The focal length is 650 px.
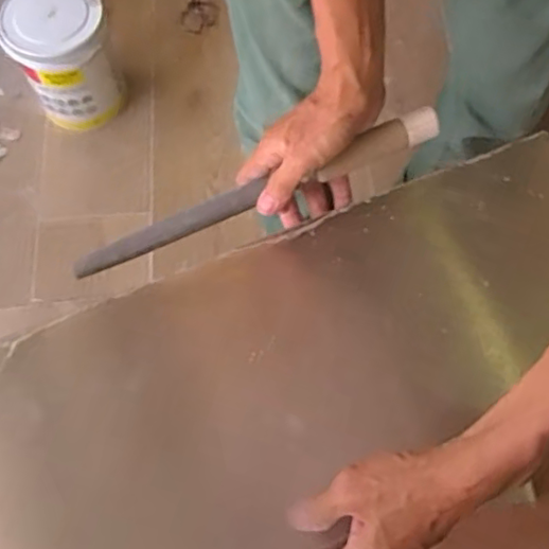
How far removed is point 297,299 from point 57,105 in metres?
0.853

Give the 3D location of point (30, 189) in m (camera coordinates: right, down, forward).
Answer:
(-0.443, -0.154, 1.194)

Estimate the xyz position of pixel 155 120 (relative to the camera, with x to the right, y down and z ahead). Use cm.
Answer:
(-22.9, -29.5, 126.4)

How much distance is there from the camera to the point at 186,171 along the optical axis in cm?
121.1

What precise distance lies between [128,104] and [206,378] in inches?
35.89

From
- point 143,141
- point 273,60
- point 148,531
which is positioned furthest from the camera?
point 143,141

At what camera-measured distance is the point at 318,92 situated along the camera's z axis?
47.5 centimetres

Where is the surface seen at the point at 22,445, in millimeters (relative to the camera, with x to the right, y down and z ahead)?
(-175, 119, 453)

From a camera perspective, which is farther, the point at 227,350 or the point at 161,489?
the point at 227,350

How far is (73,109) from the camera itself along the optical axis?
1205 millimetres

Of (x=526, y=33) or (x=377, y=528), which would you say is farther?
(x=526, y=33)

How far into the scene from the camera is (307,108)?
481 millimetres

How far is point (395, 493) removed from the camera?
1.211ft

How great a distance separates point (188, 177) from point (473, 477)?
0.943 m

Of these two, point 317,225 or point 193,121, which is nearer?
point 317,225

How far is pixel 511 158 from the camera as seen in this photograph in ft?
1.889

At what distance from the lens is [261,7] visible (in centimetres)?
59.1

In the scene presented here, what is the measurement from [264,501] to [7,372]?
0.212m

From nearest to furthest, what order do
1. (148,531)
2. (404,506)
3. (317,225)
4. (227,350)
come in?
(404,506), (148,531), (227,350), (317,225)

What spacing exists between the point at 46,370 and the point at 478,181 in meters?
0.392

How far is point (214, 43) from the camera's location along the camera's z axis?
135.9 centimetres

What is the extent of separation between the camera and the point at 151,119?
1266mm

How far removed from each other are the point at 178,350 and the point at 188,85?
91.8 cm
